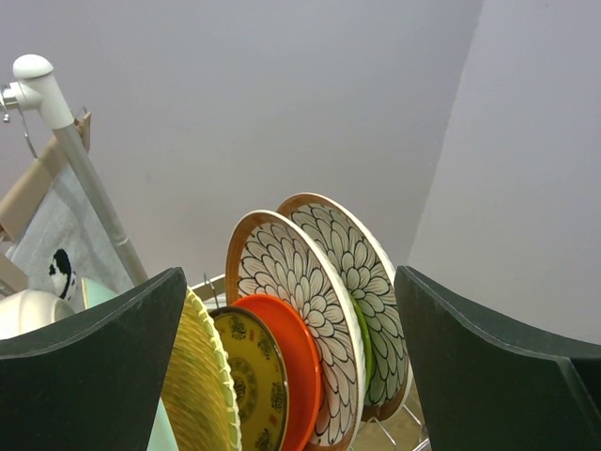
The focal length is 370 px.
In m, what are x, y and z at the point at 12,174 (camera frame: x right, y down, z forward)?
(-0.490, -0.090, 0.614)

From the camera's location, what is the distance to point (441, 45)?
0.574 m

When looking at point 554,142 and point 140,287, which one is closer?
point 140,287

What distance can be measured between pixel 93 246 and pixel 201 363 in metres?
0.262

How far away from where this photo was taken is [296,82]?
580 mm

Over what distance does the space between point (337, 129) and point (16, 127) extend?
513mm

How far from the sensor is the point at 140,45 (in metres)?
0.520

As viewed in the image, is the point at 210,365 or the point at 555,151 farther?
the point at 555,151

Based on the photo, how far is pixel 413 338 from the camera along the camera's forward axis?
0.124m

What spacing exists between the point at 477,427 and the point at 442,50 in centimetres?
62.3

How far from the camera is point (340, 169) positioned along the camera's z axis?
0.696m

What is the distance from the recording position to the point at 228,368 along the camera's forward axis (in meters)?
0.228

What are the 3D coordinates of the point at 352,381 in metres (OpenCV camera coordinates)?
(0.036, 0.112, 0.269)

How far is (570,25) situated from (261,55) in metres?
0.390

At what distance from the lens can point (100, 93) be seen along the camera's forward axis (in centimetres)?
55.3

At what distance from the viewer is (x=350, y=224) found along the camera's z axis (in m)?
0.290

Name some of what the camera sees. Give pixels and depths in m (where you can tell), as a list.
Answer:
- dark-yellow patterned plate (250,384): 0.318 m
- yellow woven plate (202,384): 0.294 m
- lime green plate (368,348)
- orange plate (287,362)

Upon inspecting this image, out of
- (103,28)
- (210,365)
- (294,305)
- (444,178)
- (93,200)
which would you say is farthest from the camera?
(444,178)
